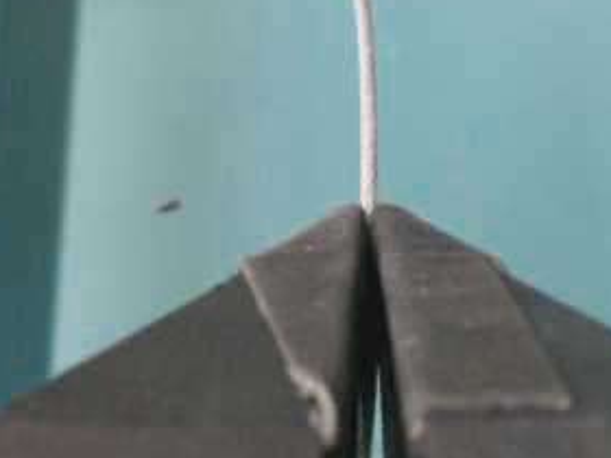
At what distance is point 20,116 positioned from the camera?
24.8cm

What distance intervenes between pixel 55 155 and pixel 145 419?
0.15 meters

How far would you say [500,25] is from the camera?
9.70 inches

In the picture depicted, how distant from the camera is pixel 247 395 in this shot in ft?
0.33

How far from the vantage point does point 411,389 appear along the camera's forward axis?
0.10m

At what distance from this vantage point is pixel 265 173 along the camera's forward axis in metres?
0.24

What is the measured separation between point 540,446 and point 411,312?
29 mm

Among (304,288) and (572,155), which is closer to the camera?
(304,288)

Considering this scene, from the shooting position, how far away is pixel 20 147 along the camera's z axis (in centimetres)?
24.7

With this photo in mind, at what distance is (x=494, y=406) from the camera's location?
97 mm

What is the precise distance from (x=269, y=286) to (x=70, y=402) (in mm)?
30

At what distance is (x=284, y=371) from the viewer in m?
0.10

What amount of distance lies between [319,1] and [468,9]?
2.6 cm

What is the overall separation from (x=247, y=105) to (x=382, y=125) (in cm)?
2.4

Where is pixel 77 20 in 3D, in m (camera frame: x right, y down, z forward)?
(-0.040, -0.037, 0.253)

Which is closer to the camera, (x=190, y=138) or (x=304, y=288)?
(x=304, y=288)

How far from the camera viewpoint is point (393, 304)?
123 millimetres

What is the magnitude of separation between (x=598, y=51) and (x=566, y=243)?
0.04 m

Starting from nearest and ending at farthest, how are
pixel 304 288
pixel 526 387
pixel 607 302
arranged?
pixel 526 387 < pixel 304 288 < pixel 607 302

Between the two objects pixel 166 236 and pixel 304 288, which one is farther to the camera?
pixel 166 236

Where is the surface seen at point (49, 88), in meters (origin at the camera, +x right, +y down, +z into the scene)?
(-0.045, -0.025, 0.249)

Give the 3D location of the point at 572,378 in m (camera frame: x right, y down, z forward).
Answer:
(0.019, 0.011, 0.101)

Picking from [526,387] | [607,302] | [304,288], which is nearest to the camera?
[526,387]
